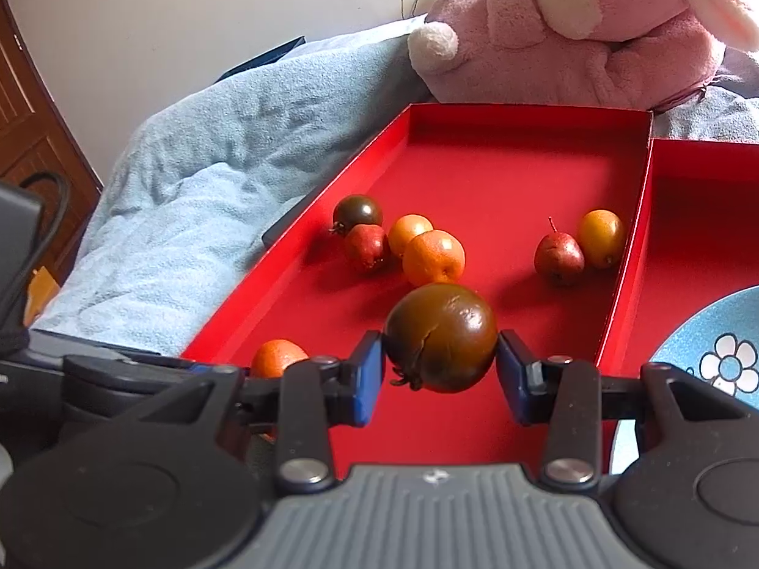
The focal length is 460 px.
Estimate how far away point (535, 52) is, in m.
0.440
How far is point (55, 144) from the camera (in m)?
1.829
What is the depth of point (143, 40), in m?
1.757
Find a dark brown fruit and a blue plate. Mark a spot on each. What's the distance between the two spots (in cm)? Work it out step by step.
Dark brown fruit: at (439, 332), depth ≈ 12.8 cm
Blue plate: at (748, 340), depth ≈ 20.8 cm
Difference across the image ≈ 17.8 cm
Depth difference = 20.8 - 12.8 = 8.0 cm
Distance = √(difference across the image² + depth difference²) = √(17.8² + 8.0²) = 19.5 cm
